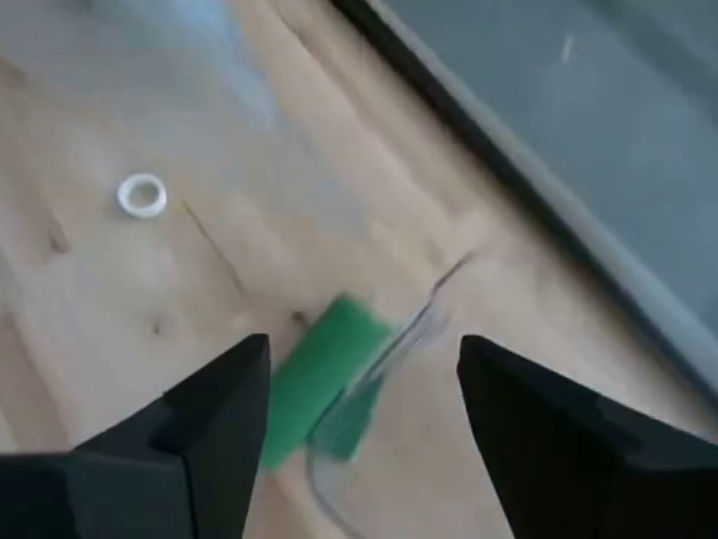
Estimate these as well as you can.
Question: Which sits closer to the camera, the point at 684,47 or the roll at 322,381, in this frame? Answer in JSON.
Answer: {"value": "roll at 322,381"}

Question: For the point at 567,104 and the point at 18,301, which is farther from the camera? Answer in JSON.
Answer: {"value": "point at 567,104"}

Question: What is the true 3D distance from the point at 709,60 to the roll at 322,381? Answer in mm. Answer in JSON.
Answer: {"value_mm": 543}

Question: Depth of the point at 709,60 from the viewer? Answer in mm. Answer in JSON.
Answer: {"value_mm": 539}

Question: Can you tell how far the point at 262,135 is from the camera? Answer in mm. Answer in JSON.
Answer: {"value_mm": 412}

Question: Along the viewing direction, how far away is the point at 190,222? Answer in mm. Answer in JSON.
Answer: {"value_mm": 370}

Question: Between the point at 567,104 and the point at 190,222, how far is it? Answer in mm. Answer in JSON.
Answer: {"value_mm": 371}

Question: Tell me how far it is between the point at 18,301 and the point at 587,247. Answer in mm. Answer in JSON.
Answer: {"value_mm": 436}

